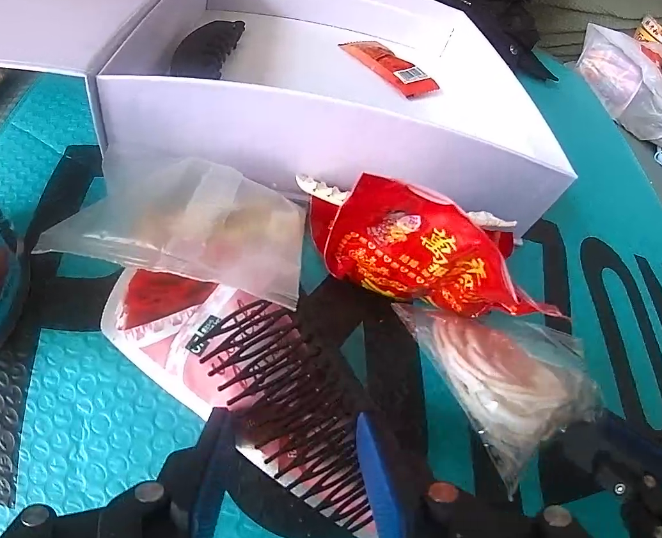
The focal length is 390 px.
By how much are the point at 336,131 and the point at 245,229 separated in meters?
0.054

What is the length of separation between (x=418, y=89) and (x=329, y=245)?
0.184 m

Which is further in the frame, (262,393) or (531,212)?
(531,212)

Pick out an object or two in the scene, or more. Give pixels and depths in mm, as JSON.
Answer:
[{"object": "black comb", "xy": [297, 384], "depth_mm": 131}]

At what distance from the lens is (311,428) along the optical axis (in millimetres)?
126

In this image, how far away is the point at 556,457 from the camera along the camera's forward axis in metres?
0.149

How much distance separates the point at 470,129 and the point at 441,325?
0.606 feet

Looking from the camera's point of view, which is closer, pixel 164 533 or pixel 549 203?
pixel 164 533

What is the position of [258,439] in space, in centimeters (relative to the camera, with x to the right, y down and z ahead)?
(-2.4, 5.7, 12.1)

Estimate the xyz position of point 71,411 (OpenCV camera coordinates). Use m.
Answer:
(-0.090, 0.048, 0.108)

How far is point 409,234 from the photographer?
12.3 cm

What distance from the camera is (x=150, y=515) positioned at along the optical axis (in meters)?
0.060

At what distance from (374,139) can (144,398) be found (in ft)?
0.431

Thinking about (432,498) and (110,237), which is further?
(110,237)

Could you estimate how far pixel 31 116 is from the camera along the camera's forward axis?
175 millimetres

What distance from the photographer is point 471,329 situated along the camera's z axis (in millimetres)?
139

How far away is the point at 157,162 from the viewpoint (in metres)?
0.139

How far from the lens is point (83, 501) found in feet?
0.307
